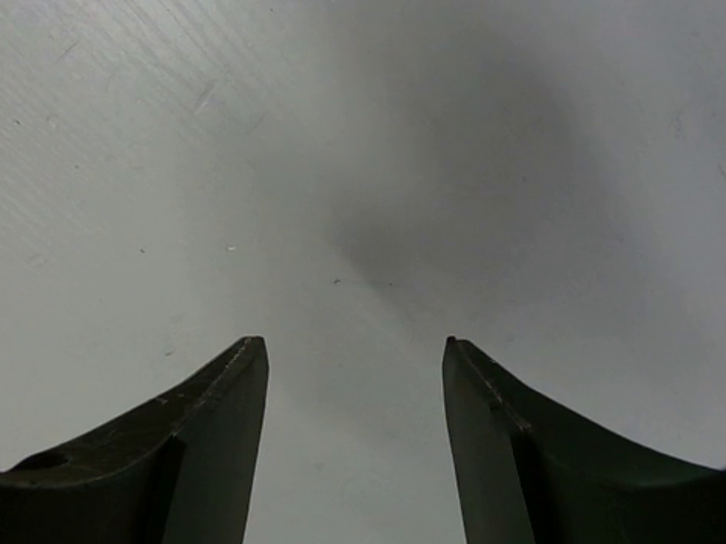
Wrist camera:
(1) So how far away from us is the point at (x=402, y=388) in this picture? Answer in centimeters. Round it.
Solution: Close to 22 cm.
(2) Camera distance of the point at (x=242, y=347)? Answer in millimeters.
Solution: 136 mm, roughly.
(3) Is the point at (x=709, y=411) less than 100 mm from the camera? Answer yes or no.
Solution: No.
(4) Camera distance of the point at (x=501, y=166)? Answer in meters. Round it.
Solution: Estimated at 0.18 m.
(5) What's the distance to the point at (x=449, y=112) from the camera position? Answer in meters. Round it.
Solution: The depth is 0.17 m.
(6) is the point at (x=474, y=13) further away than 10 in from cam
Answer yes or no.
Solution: No.
